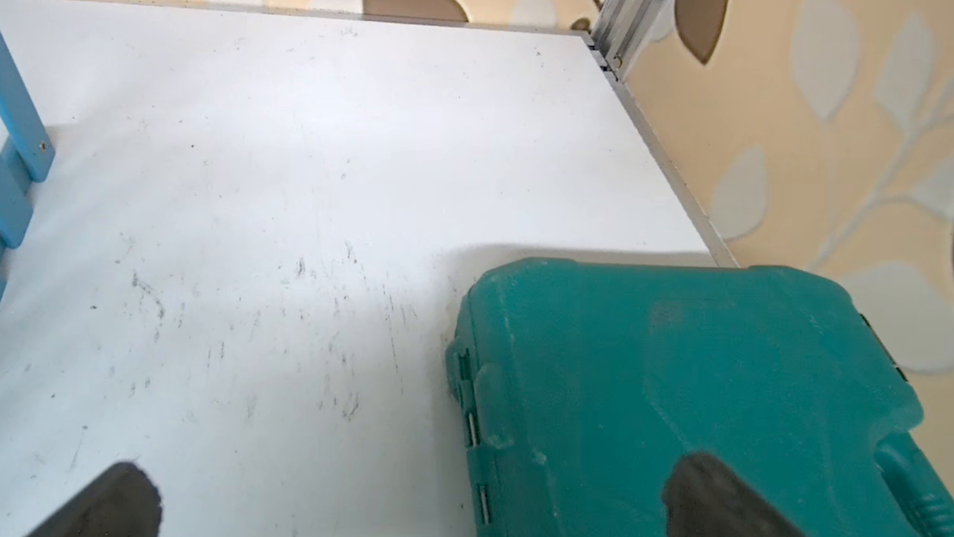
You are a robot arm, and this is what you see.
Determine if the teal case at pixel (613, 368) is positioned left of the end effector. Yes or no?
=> no
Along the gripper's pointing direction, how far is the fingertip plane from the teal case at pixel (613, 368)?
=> 3.6 inches
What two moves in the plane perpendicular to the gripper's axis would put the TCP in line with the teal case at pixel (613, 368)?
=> right: 3.1 inches, down: 2.3 inches
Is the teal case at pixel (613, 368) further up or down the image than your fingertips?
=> up
